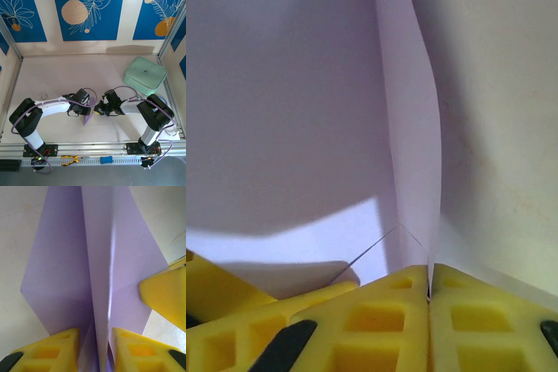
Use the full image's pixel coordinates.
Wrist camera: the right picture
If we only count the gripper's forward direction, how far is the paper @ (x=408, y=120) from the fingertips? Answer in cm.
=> Roughly 1.0 cm ahead of the tips.
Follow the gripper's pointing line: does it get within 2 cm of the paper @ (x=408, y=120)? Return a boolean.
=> False
